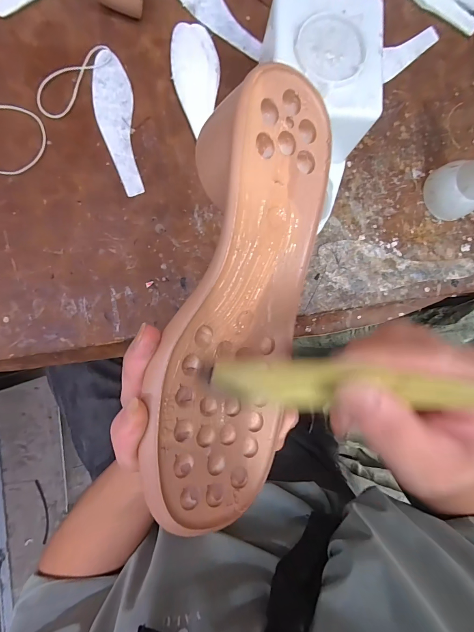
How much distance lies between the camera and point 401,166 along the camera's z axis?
401 mm

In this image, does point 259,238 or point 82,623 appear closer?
point 259,238

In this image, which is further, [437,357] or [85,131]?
[85,131]

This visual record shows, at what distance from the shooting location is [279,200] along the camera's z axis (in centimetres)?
16.6

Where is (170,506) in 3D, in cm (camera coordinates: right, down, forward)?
(-3.3, 9.4, 15.1)

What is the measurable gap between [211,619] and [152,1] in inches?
23.95

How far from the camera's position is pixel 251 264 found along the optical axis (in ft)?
0.552

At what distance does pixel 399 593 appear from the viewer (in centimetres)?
20.3

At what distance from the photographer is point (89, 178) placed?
353 millimetres

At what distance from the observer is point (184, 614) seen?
0.213m

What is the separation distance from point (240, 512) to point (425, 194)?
0.430 m

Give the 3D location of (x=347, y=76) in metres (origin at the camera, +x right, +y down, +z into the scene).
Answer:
(0.097, -0.211, 0.269)

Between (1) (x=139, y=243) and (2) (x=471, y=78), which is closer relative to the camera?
(1) (x=139, y=243)

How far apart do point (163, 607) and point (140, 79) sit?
1.673 ft

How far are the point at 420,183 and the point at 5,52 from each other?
20.50 inches

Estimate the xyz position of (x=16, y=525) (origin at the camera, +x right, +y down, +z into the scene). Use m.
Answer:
(-0.609, 0.579, 0.845)

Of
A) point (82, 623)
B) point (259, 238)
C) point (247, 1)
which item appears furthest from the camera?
point (247, 1)

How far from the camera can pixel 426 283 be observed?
1.316 ft

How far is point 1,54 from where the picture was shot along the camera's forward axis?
1.135ft

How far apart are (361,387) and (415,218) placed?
36.4cm

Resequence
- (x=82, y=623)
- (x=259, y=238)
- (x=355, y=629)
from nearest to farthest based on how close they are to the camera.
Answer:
(x=259, y=238)
(x=355, y=629)
(x=82, y=623)

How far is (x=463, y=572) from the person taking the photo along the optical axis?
8.65 inches

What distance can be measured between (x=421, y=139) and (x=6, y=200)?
0.515 metres
